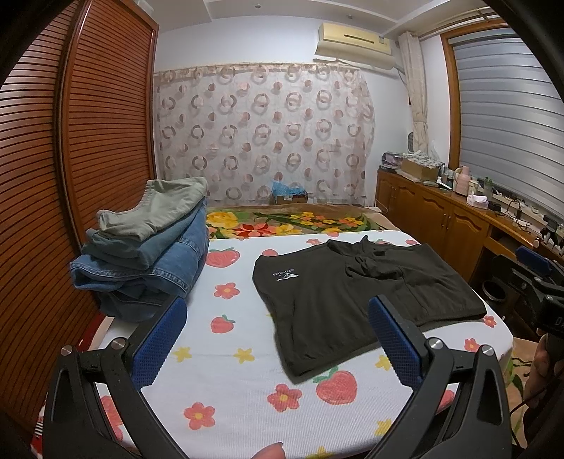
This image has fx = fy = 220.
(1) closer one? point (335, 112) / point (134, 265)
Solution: point (134, 265)
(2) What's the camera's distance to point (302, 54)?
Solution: about 1.59 m
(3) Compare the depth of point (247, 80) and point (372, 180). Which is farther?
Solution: point (372, 180)
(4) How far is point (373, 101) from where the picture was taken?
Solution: about 1.82 m
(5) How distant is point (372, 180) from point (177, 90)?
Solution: about 2.28 m
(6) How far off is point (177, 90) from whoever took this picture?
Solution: about 1.63 m
